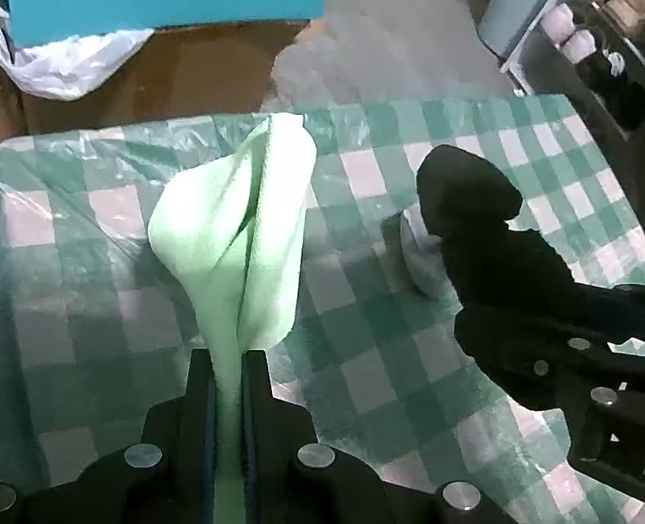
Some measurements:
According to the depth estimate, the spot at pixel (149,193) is 269 millimetres from the camera.
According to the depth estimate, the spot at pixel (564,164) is 438 millimetres from the camera.
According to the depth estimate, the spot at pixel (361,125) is 343 millimetres from the camera.
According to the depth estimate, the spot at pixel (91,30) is 367 millimetres from the camera.
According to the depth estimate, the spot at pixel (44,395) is 194 millimetres from the camera.
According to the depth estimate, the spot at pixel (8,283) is 208 millimetres from the camera.
